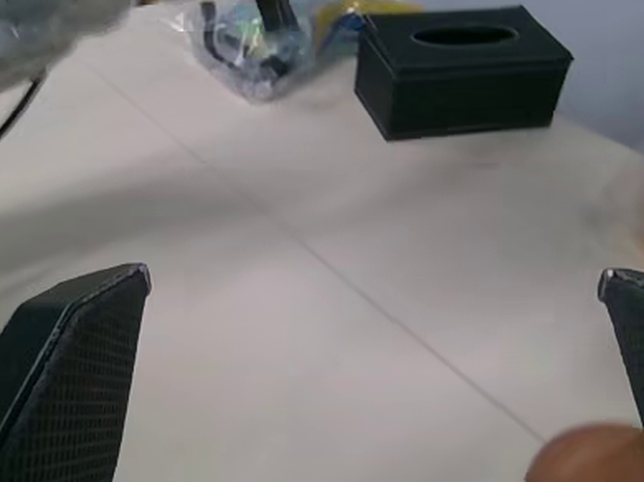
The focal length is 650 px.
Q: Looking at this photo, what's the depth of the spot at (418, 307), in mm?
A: around 415 millimeters
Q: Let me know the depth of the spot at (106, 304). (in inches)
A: around 3.2 inches
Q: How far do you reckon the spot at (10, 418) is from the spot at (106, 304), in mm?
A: around 24 millimeters
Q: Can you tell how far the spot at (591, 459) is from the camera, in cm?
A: around 32.8 centimeters
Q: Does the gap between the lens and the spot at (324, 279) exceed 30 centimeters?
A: yes
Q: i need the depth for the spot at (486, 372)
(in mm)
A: around 375 millimeters
